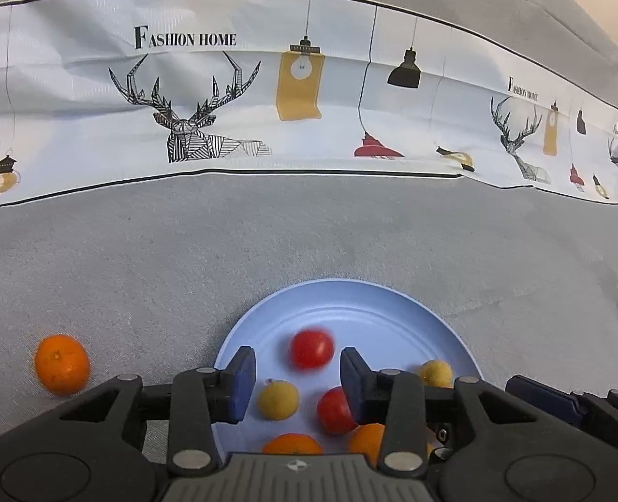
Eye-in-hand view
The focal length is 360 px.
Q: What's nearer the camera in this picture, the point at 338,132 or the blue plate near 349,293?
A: the blue plate near 349,293
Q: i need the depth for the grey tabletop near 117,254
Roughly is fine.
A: approximately 26 cm
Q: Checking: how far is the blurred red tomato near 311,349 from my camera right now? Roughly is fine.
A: approximately 23 cm
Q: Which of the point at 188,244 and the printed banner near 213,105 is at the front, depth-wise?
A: the point at 188,244
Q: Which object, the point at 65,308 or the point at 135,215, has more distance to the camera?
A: the point at 135,215
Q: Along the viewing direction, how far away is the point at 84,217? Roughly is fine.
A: approximately 27 cm
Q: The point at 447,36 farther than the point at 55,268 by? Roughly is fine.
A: approximately 23 cm
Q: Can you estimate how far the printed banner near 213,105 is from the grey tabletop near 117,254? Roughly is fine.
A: approximately 25 cm
